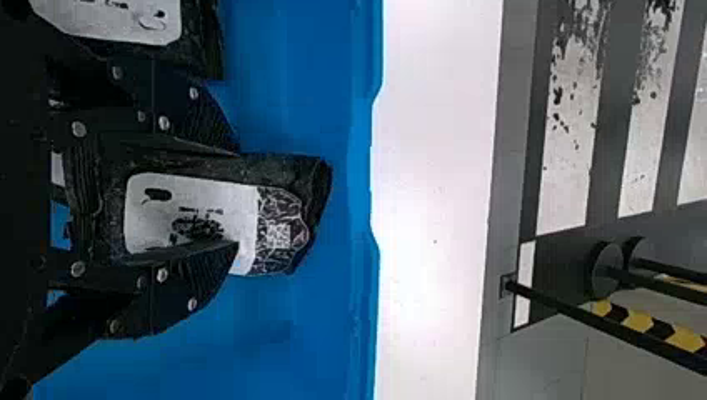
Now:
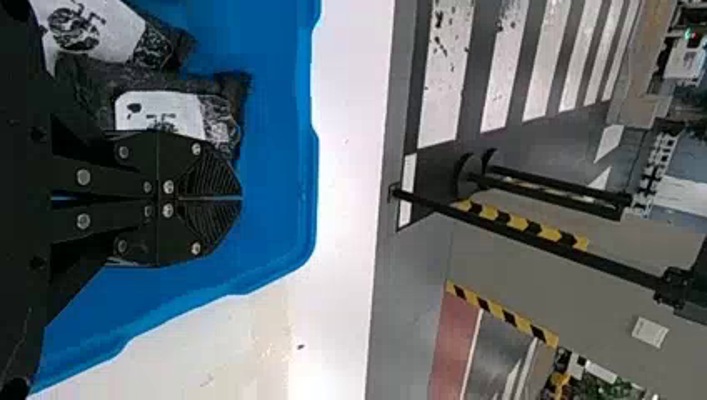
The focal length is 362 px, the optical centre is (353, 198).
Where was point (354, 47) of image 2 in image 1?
[445, 124]
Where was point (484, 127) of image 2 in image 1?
[623, 211]
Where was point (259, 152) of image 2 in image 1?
[306, 260]
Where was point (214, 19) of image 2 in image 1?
[261, 98]
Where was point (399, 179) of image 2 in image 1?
[514, 269]
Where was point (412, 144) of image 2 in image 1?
[530, 229]
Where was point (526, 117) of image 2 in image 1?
[682, 200]
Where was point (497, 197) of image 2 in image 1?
[648, 300]
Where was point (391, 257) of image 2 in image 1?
[504, 363]
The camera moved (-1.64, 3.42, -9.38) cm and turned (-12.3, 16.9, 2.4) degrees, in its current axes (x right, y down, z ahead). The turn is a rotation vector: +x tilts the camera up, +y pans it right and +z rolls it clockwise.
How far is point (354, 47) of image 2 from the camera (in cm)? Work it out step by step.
Same point in image 1: (445, 124)
Lens distortion: small
With the camera's turn undone = (445, 124) rotated by (12.3, -16.9, -2.4) degrees = (334, 39)
Parallax in x = 334 - 354 = -20 px
Pixels from centre = 334 - 353 = -19 px
Depth = (focal length * move right - pixels from centre * move ahead) / parallax = (362 * (-1.64) - (-19) * (-9.38)) / (-20) = (-593.68 - 178.22) / (-20) = -771.9 / (-20) = 38.6 cm
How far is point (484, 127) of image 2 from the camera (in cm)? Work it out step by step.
Same point in image 1: (623, 211)
Lens distortion: small
With the camera's turn undone = (623, 211) rotated by (12.3, -16.9, -2.4) degrees = (485, 128)
Parallax in x = 485 - 484 = 1 px, too small to triangulate
Estimated depth: about 243.7 cm
